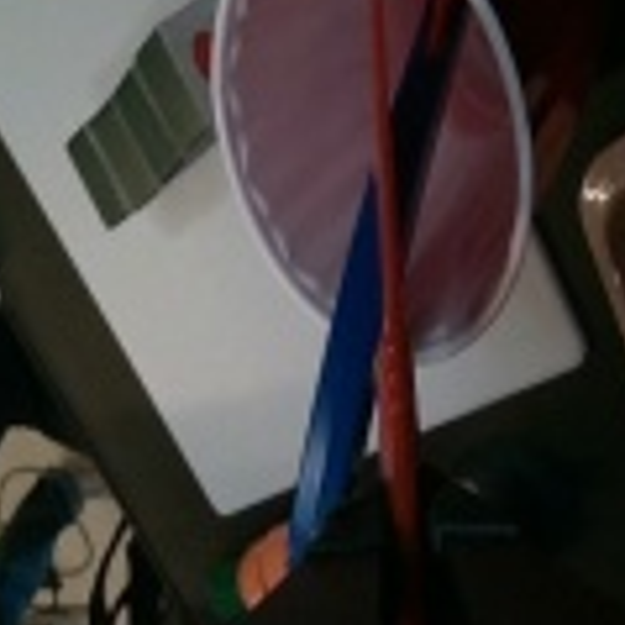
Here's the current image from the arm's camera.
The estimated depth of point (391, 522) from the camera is 119 mm.
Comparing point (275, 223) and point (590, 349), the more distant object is point (590, 349).
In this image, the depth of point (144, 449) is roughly 542 mm.
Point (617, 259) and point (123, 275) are 284 mm apart.
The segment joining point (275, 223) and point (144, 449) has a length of 314 mm.
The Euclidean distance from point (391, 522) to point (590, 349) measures 230 mm.
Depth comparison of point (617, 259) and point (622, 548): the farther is point (622, 548).
